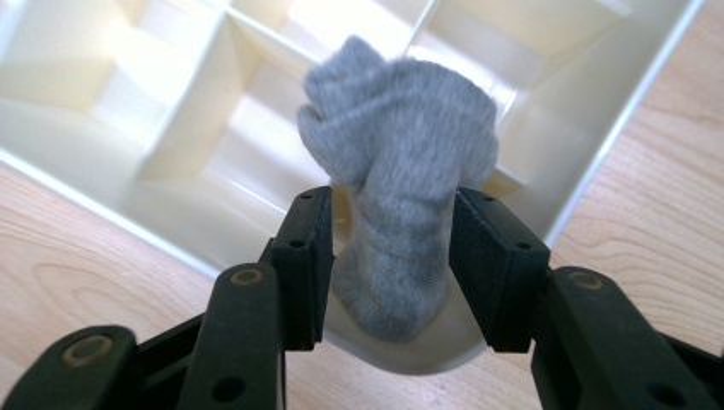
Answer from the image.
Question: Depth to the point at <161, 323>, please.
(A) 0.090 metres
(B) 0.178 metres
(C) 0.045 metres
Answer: (B) 0.178 metres

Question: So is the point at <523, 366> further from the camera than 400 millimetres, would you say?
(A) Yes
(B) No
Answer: (B) No

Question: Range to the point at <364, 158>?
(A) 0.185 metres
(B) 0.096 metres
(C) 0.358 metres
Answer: (B) 0.096 metres

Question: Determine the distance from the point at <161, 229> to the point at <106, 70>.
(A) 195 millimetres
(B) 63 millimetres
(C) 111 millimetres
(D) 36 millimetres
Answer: (C) 111 millimetres

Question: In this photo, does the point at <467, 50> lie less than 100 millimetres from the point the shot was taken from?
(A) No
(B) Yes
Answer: (A) No

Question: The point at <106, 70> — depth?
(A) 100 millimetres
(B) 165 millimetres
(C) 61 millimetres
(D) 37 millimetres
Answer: (B) 165 millimetres

